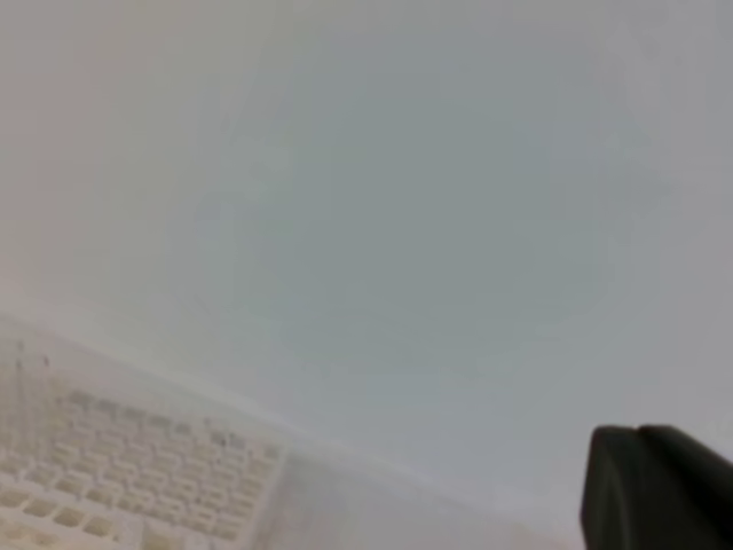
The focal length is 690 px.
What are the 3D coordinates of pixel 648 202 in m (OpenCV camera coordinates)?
(0.187, -0.059, 0.446)

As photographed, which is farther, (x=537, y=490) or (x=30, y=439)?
(x=537, y=490)

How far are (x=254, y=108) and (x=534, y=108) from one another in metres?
0.195

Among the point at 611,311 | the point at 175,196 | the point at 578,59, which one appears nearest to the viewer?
the point at 578,59

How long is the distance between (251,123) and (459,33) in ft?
0.529

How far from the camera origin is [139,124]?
21.25 inches

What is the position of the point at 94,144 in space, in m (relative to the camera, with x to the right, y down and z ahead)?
(-0.207, -0.120, 0.561)

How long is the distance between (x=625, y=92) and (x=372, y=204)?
179 mm

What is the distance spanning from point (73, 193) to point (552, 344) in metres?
0.404

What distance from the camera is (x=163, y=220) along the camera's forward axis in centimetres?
56.6

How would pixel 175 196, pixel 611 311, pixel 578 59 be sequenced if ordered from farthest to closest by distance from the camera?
pixel 175 196 → pixel 611 311 → pixel 578 59

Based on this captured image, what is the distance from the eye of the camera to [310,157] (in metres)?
0.502

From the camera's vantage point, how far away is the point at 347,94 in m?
0.475

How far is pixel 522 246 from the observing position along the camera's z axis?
1.578 ft

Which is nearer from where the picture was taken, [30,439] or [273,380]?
[30,439]

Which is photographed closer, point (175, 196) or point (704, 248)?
point (704, 248)

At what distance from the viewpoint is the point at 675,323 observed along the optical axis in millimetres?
475

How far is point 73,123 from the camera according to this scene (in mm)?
560

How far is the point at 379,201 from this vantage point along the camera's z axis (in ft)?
1.636

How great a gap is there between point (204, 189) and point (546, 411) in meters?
0.313

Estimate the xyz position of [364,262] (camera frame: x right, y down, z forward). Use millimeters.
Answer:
(8, -24, 522)

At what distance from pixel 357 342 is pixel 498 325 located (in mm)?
112

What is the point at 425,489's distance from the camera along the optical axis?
58.8 cm
